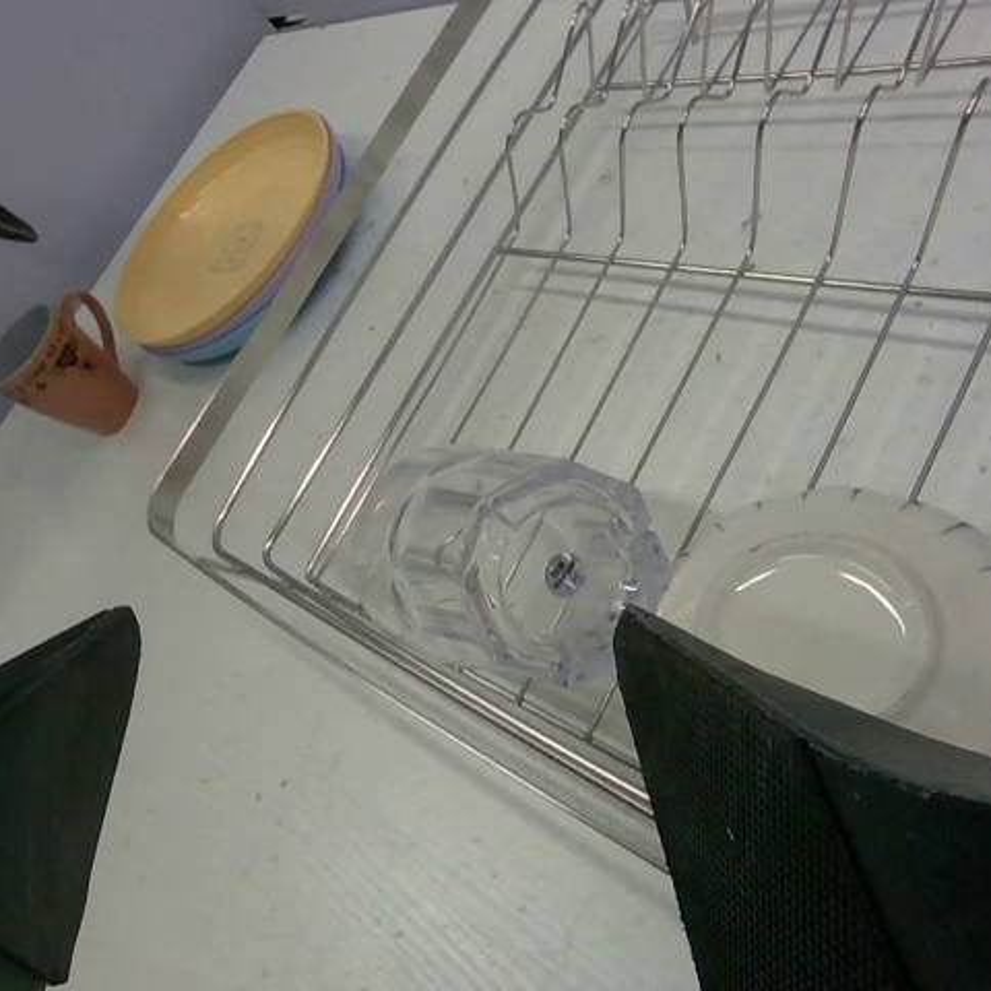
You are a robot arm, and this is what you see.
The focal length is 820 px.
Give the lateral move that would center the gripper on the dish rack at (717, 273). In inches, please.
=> right by 6.0 in
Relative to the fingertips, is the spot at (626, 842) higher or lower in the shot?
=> lower
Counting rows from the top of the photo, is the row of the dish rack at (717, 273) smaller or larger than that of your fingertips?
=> smaller
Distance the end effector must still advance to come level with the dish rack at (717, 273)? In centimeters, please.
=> approximately 23.1 cm
